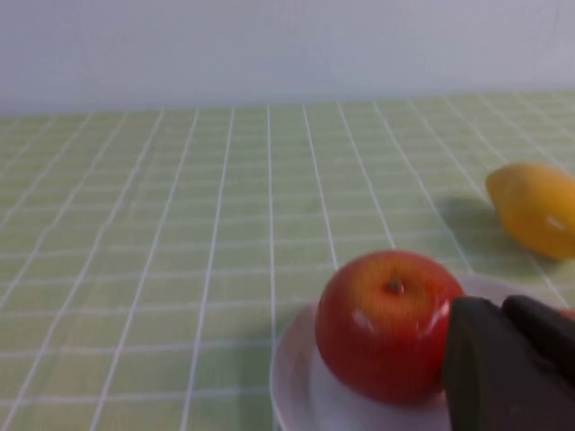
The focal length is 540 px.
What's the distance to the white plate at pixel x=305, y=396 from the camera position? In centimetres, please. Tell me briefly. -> The camera is 29.7 cm from the white plate at pixel x=305, y=396.
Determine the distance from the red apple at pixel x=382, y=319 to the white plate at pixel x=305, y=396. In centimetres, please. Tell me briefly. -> It's about 7.5 cm.
